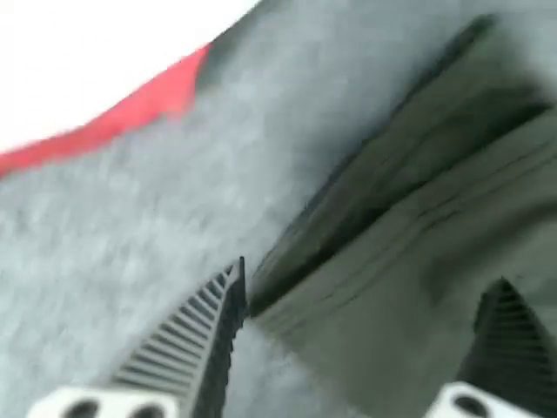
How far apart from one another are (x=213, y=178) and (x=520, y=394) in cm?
11.5

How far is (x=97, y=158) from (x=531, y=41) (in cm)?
16.5

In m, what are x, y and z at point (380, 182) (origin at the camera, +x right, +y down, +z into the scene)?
(0.044, -0.010, 0.159)

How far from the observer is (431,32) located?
14.3cm

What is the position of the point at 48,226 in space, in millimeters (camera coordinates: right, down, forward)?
(-87, 8, 157)

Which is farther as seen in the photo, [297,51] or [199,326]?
[297,51]

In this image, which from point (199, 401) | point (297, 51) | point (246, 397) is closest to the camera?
point (199, 401)

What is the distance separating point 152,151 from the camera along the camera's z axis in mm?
148

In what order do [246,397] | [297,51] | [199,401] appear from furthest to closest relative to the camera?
[246,397] > [297,51] > [199,401]

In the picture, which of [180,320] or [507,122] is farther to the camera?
[507,122]

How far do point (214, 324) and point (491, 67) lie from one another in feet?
0.434

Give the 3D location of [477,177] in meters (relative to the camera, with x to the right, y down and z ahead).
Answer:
(0.082, -0.011, 0.157)

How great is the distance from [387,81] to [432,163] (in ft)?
0.124

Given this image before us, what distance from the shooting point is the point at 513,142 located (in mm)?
151

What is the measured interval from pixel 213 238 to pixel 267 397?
89 mm

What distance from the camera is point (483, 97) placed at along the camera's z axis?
14.9cm

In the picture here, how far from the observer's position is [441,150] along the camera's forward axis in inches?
6.17

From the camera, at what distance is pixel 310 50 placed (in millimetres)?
141

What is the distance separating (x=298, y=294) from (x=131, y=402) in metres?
0.101

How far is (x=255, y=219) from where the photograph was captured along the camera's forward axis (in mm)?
160

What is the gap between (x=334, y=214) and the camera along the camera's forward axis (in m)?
0.161

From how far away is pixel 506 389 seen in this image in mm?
77
